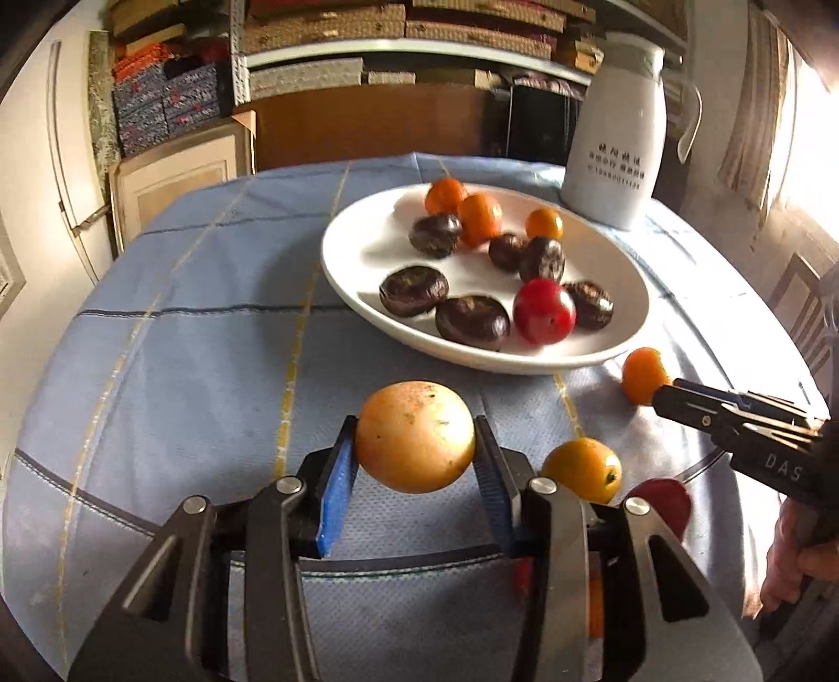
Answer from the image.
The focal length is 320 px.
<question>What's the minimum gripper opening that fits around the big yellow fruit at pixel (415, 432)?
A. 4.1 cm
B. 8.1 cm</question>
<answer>A. 4.1 cm</answer>
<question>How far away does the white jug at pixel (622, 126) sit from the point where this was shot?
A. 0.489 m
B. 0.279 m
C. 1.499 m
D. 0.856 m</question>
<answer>B. 0.279 m</answer>
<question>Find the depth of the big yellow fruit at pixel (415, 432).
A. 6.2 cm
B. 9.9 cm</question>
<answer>B. 9.9 cm</answer>
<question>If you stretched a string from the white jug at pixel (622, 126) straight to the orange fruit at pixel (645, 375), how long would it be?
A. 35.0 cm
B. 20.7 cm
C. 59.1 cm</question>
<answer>A. 35.0 cm</answer>
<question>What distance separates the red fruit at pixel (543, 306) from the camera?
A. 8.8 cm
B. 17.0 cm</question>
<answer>B. 17.0 cm</answer>
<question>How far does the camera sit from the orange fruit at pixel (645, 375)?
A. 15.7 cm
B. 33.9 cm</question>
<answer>A. 15.7 cm</answer>
